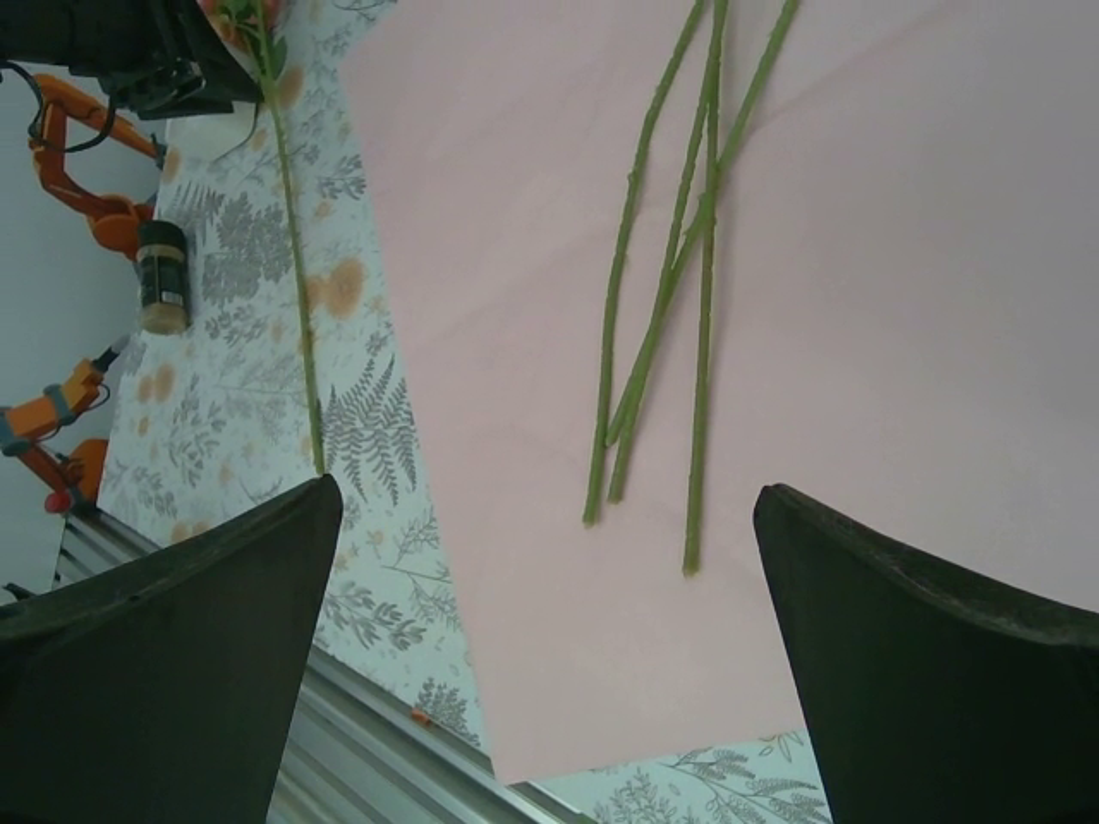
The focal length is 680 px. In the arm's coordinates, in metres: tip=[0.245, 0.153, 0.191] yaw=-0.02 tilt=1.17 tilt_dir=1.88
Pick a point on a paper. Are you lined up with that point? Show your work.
Paper: pixel (910, 282)
Going straight down, the gripper lands at: (797, 517)
Error right in the picture ≈ 0.052 m
Error up in the picture ≈ 0.094 m
Picture right, in the arm's axes = (cos(yaw), sin(yaw)) = (cos(-0.02), sin(-0.02)) = (1.000, -0.020)
Picture up, in the arm's axes = (-sin(yaw), cos(yaw)) = (0.020, 1.000)
Move = error right × picture right + error up × picture up = 0.052 × (1.000, -0.020) + 0.094 × (0.020, 1.000) = (0.054, 0.093) m
Goal = tip + move = (0.245, 0.153) + (0.054, 0.093) = (0.299, 0.246) m
Distance to move = √(0.054² + 0.093²) = 0.108 m
Lined up (within 0.02 m)? 0.108 ≥ 0.02, so no
